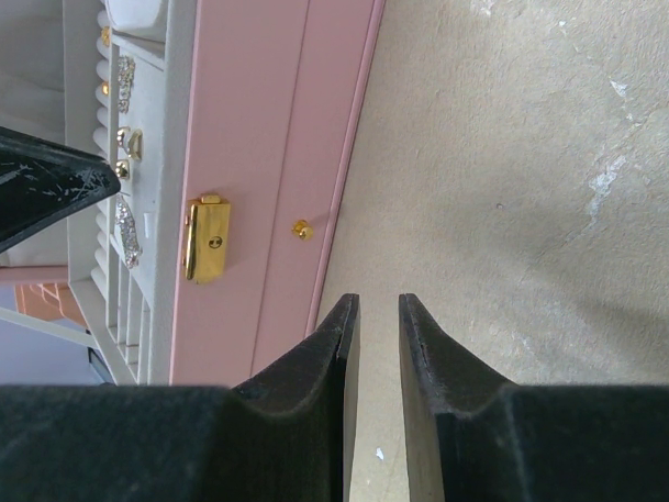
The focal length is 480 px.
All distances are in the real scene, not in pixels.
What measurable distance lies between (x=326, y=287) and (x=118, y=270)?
12.0 centimetres

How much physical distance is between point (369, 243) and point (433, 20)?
98 millimetres

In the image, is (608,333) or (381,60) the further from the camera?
(381,60)

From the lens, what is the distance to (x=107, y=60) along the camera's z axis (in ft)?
0.951

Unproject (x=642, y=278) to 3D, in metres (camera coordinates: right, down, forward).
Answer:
(0.089, 0.008, 0.129)

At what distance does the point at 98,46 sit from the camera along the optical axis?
0.292 m

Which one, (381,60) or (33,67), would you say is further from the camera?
(33,67)

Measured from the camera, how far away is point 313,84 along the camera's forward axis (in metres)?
0.197

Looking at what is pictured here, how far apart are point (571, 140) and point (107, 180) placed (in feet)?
0.620

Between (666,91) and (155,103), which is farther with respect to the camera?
(155,103)

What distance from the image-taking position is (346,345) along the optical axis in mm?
101

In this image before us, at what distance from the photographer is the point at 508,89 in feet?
0.517

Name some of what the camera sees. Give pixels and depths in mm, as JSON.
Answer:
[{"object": "gold latch", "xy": [205, 238], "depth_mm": 194}]

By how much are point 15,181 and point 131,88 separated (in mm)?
66

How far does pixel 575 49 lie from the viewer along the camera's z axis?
0.138m

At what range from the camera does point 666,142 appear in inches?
4.74

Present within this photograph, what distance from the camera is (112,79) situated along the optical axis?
0.250 metres

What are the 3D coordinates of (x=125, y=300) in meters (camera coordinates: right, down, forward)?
(-0.115, 0.028, 0.278)
